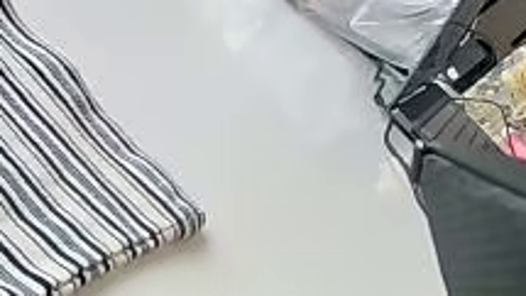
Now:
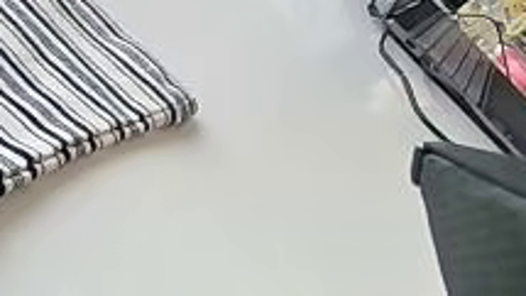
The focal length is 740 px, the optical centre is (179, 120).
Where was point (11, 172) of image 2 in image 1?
out of view
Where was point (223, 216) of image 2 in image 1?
out of view
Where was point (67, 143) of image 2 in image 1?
[82, 266]
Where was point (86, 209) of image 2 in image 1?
out of view
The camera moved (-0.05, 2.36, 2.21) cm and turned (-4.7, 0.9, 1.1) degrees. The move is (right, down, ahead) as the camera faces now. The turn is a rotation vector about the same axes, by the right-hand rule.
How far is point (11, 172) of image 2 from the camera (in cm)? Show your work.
Match in image 1: out of view, so can't triangulate
Estimated depth ~ 21.0 cm
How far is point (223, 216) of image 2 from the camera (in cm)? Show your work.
Match in image 1: out of view, so can't triangulate
Estimated depth ~ 28.5 cm
